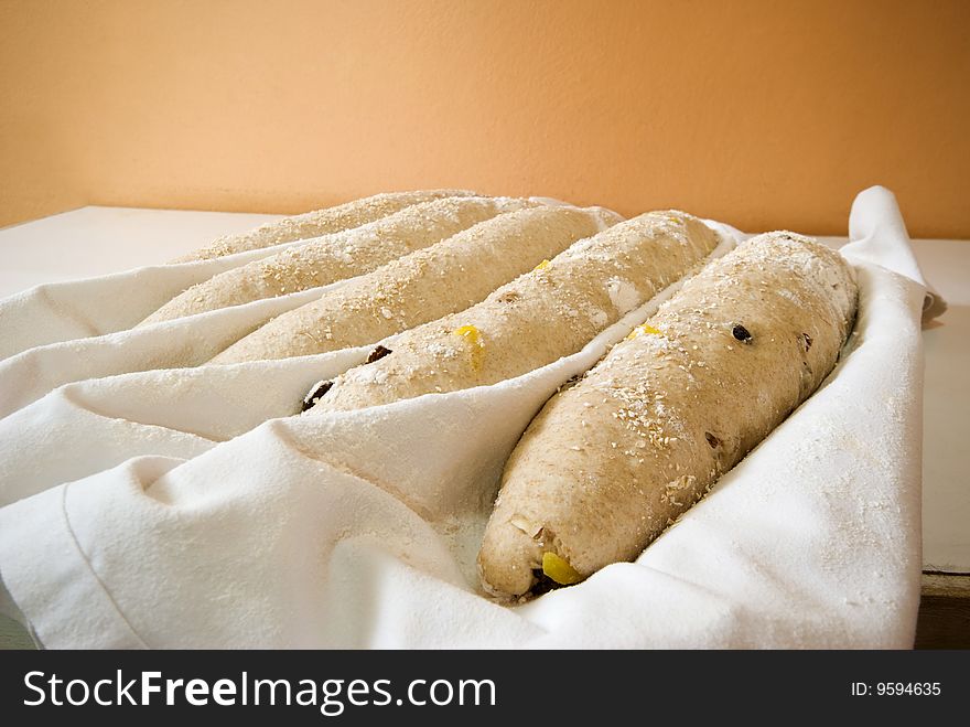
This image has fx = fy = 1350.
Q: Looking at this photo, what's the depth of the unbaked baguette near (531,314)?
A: about 0.76 m
